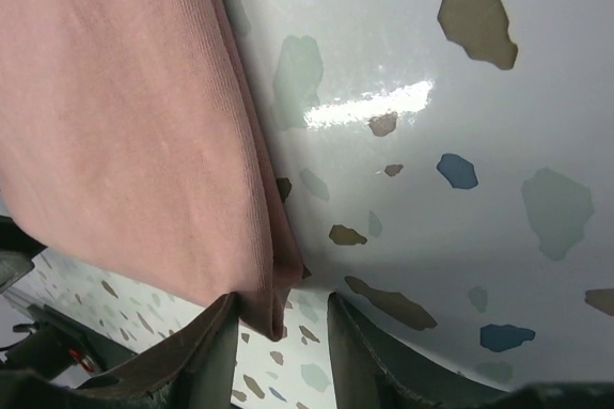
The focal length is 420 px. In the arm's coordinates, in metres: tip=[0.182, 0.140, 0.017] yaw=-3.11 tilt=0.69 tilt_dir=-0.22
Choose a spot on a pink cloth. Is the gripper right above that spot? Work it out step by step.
Pink cloth: pixel (105, 95)
Where the gripper would land: (282, 301)
Error right in the image ≈ -0.068 m
Error up in the image ≈ 0.060 m
Image right, in the arm's axes = (cos(yaw), sin(yaw)) = (cos(-3.11), sin(-3.11)) = (-1.000, -0.032)
Image up, in the arm's axes = (-sin(yaw), cos(yaw)) = (0.032, -1.000)
Move = error right * image right + error up * image up = -0.068 * (-1.000, -0.032) + 0.060 * (0.032, -1.000) = (0.070, -0.058) m
Target = tip + move = (0.182, 0.140) + (0.070, -0.058) = (0.252, 0.082) m
Distance to move = sqrt(0.070^2 + (-0.058)^2) = 0.091 m
Lined up (within 0.02 m)? 0.091 >= 0.02, so no
